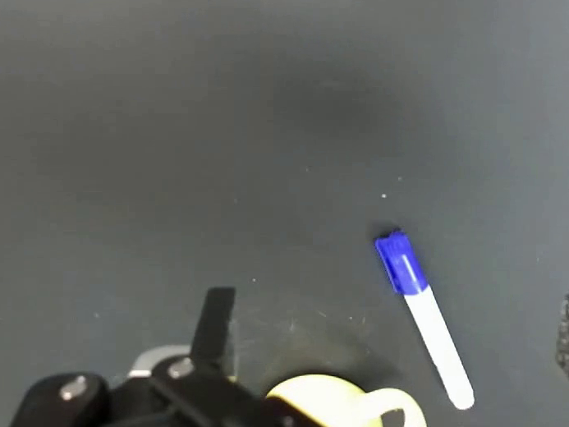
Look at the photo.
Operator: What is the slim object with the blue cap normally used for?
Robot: Writing or drawing
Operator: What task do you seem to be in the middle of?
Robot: Possibly tabletop pick-and-place
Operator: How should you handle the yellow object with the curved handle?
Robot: Grip it gently by its handle or rim and keep it upright in case it holds something.
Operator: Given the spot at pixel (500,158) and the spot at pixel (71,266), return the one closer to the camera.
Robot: the spot at pixel (500,158)
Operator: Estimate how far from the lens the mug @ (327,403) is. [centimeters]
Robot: approximately 39 cm
